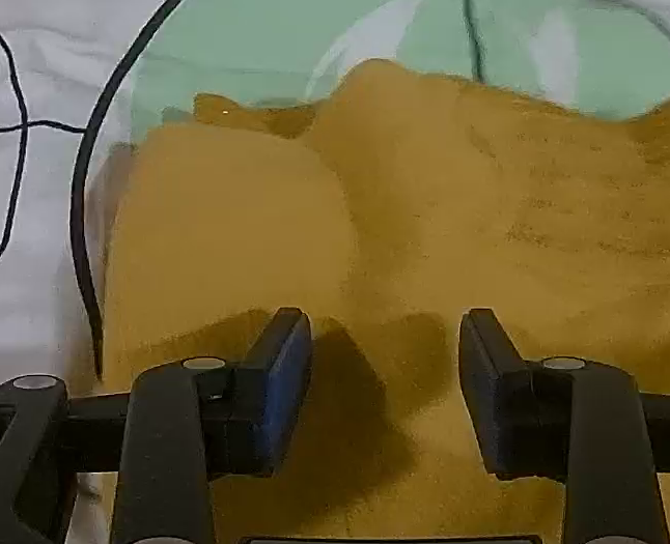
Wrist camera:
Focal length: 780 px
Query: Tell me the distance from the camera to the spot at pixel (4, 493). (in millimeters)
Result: 71 mm
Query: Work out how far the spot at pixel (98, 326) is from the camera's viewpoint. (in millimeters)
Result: 174 mm
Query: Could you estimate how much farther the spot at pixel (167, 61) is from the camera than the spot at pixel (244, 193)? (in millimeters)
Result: 66 mm
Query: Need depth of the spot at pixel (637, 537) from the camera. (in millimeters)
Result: 66 mm
